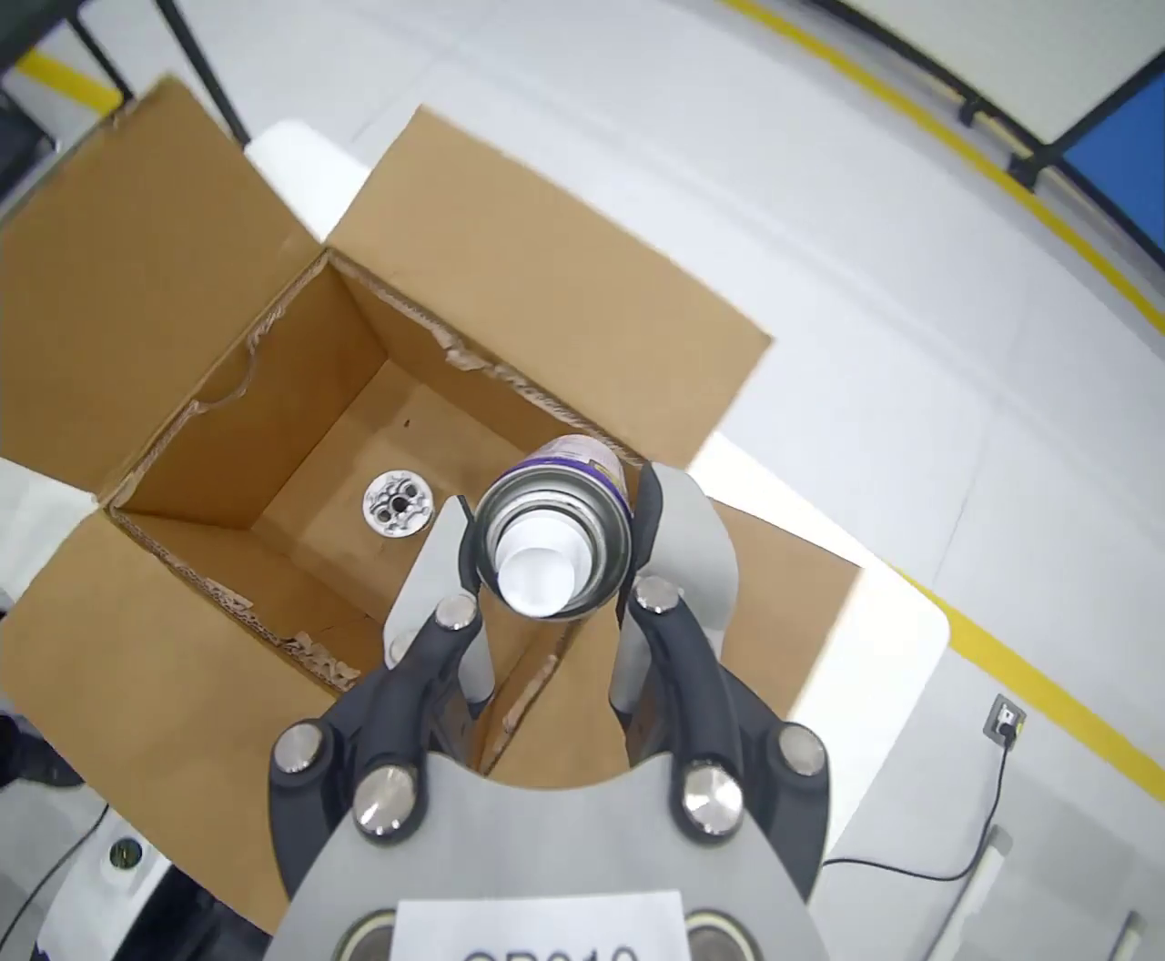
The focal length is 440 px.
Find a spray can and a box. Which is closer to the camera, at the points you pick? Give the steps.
Spray can: at (547, 557), depth ≈ 9.2 cm
Box: at (547, 255), depth ≈ 30.3 cm
Comparison: 9.2 < 30.3
Closer: spray can
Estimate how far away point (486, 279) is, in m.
0.30
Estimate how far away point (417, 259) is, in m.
0.31
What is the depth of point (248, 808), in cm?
23.2
